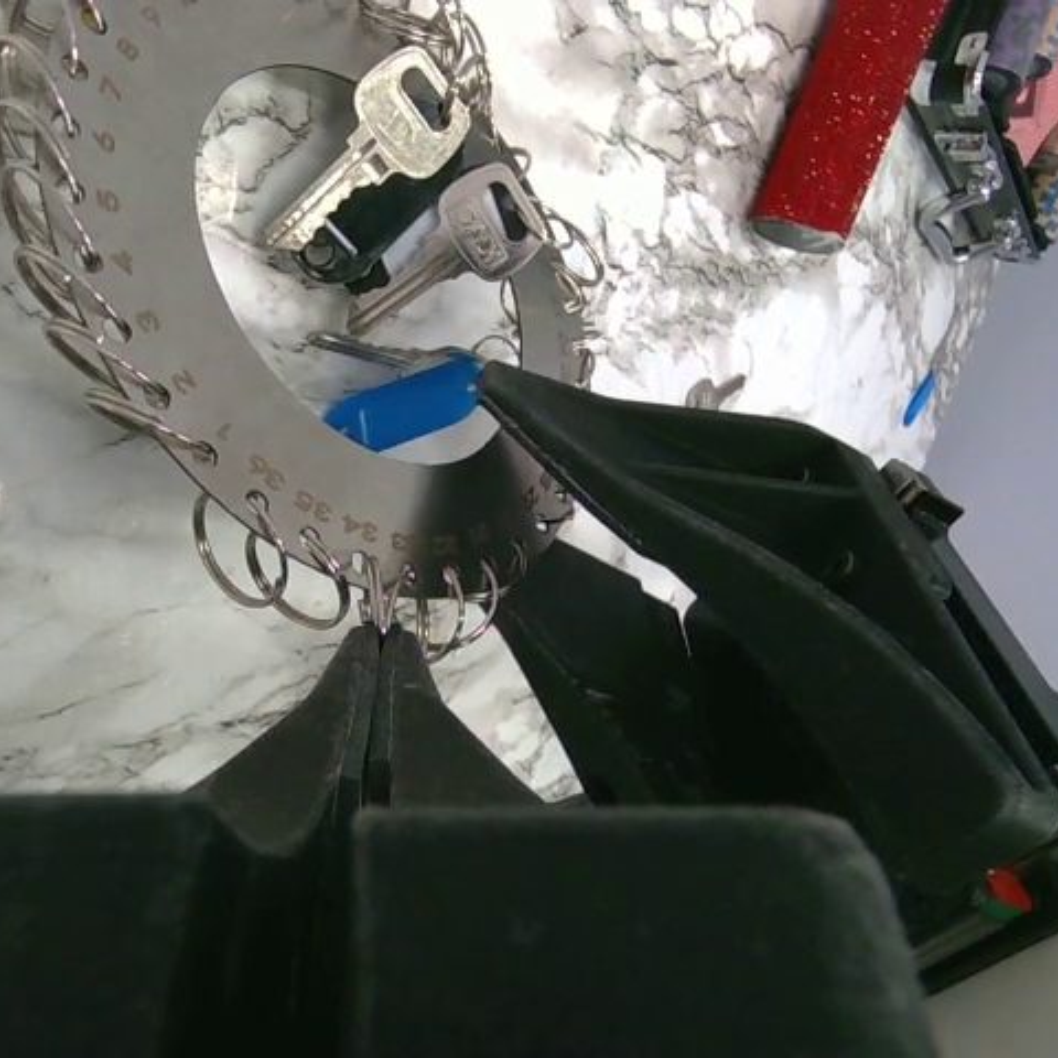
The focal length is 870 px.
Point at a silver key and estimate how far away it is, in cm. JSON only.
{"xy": [393, 142], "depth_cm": 18.4}
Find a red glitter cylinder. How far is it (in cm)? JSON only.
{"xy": [871, 49], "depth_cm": 33.6}
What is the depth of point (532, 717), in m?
0.380
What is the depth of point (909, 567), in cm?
15.0
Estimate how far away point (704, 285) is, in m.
0.358
